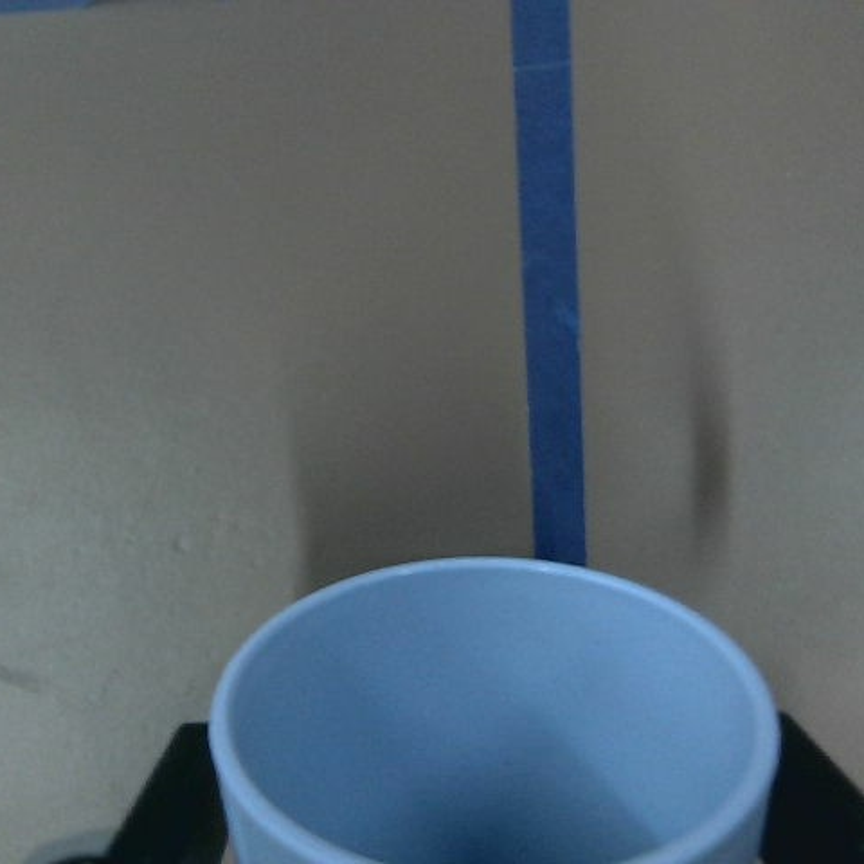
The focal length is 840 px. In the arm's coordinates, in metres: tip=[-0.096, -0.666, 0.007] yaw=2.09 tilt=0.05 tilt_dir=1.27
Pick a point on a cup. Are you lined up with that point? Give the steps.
Cup: pixel (454, 710)
Going straight down, the gripper lands at: (478, 735)
Error right in the picture ≈ -0.005 m
Error up in the picture ≈ 0.010 m
Picture right, in the arm's axes = (cos(yaw), sin(yaw)) = (cos(2.09), sin(2.09)) = (-0.496, 0.868)
Picture up, in the arm's axes = (-sin(yaw), cos(yaw)) = (-0.868, -0.496)
Move = error right × picture right + error up × picture up = -0.005 × (-0.496, 0.868) + 0.010 × (-0.868, -0.496) = (-0.006, -0.009) m
Goal = tip + move = (-0.096, -0.666) + (-0.006, -0.009) = (-0.102, -0.675) m
Length of the move = √((-0.006)² + (-0.009)²) = 0.011 m
Lined up (within 0.02 m)? 0.011 < 0.02, so yes
